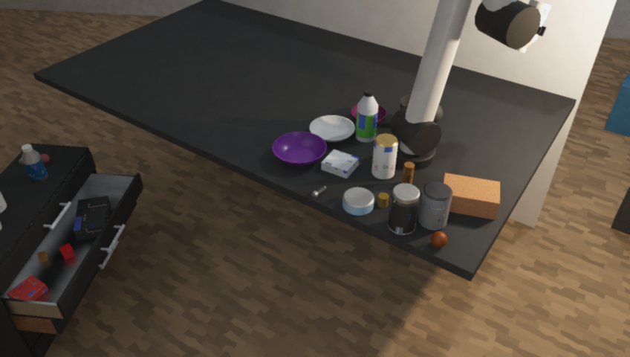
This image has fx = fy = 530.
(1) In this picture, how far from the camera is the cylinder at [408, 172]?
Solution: 1.47 m
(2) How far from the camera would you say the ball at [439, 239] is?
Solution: 1.30 m
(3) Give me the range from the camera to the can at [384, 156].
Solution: 1.48 m
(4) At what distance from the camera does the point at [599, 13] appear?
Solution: 1.70 m
